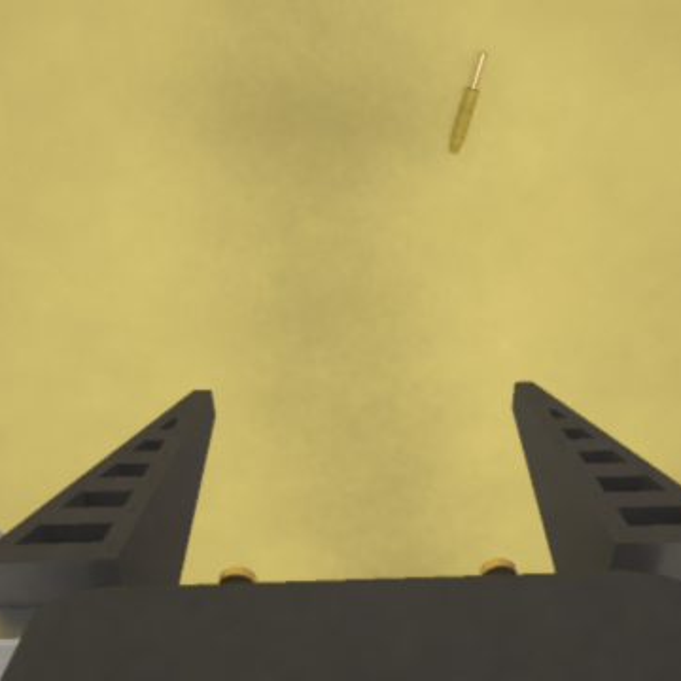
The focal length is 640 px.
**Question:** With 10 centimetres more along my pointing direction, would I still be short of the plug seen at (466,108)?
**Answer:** Yes.

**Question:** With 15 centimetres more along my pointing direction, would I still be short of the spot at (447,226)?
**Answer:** Yes.

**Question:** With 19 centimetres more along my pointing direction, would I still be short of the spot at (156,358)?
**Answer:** Yes.

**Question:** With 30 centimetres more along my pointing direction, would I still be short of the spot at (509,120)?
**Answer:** No.

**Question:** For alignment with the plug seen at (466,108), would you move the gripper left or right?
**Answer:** With the gripper as reference, the plug seen at (466,108) sits to the right.

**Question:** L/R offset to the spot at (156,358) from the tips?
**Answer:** In the left-right direction, the spot at (156,358) is displaced from the claw by 0.134 metres left.

